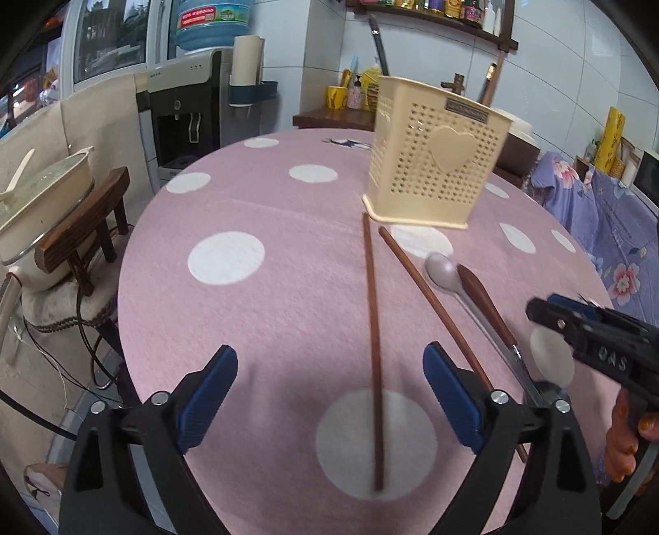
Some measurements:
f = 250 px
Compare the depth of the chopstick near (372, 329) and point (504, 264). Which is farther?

Point (504, 264).

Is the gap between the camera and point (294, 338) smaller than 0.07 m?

No.

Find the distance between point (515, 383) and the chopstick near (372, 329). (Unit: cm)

~12.3 cm.

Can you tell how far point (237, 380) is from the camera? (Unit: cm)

~13.3 cm.

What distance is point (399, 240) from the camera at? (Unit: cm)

~24.6 cm.

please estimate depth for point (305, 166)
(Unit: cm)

~36.2 cm.

